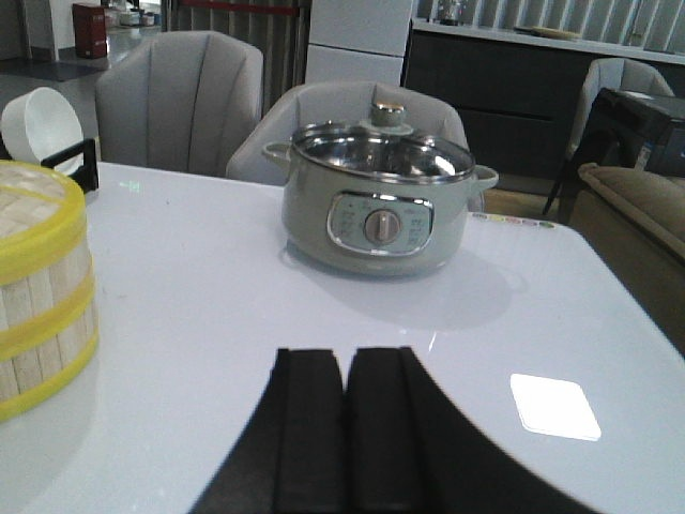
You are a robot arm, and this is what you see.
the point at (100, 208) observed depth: 74.5 cm.
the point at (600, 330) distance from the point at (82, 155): 71.9 cm.
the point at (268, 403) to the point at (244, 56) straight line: 146.7 cm.
